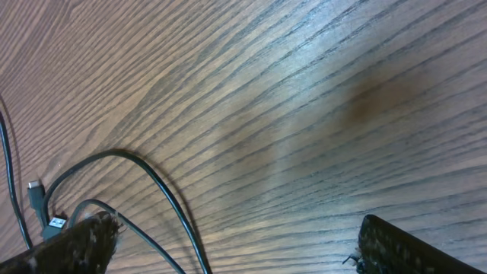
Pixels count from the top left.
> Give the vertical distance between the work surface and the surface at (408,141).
0.0 centimetres.
